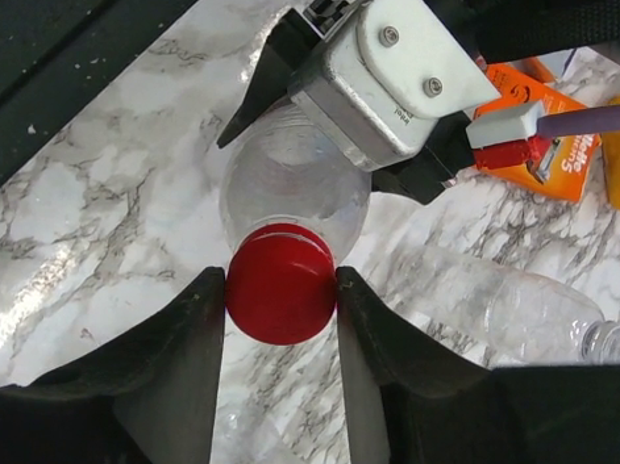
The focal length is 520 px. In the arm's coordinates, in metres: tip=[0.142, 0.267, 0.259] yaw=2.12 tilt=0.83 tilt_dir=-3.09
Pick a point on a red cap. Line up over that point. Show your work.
Red cap: pixel (281, 275)
Spot straight below the gripper: (279, 279)
Error right in the image ~ -0.004 m
Error up in the image ~ 0.005 m
Image right, in the arm's axes = (cos(yaw), sin(yaw)) = (cos(2.12), sin(2.12)) = (-0.522, 0.853)
Image up, in the arm's axes = (-sin(yaw), cos(yaw)) = (-0.853, -0.522)
Move = error right * image right + error up * image up = -0.004 * (-0.522, 0.853) + 0.005 * (-0.853, -0.522) = (-0.002, -0.006) m
New position = tip + move = (0.142, 0.267) + (-0.002, -0.006) = (0.140, 0.261) m
Length of the move = sqrt((-0.002)**2 + (-0.006)**2) = 0.006 m
Lined up before moving (within 0.02 m)? 0.006 < 0.02, so yes
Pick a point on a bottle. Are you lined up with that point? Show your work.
Bottle: pixel (295, 196)
Spot straight below the gripper: (279, 279)
Error right in the image ~ 0.020 m
Error up in the image ~ 0.019 m
Image right, in the arm's axes = (cos(yaw), sin(yaw)) = (cos(2.12), sin(2.12)) = (-0.522, 0.853)
Image up, in the arm's axes = (-sin(yaw), cos(yaw)) = (-0.853, -0.522)
Move = error right * image right + error up * image up = 0.020 * (-0.522, 0.853) + 0.019 * (-0.853, -0.522) = (-0.027, 0.007) m
New position = tip + move = (0.142, 0.267) + (-0.027, 0.007) = (0.115, 0.274) m
Length of the move = sqrt((-0.027)**2 + 0.007**2) = 0.028 m
Lined up (within 0.02 m)? 0.028 >= 0.02, so no
